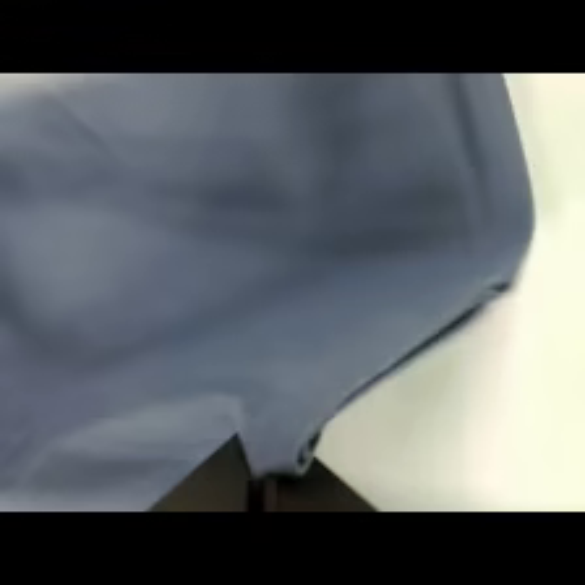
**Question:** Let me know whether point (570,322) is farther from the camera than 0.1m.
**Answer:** Yes.

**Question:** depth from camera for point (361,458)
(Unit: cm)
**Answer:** 35.5cm.

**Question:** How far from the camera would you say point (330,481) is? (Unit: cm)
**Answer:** 14.9cm.

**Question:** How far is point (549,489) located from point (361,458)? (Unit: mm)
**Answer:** 100mm.

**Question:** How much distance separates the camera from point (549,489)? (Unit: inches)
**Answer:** 12.2in.

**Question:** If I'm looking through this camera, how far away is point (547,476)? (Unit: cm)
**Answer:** 30.9cm.

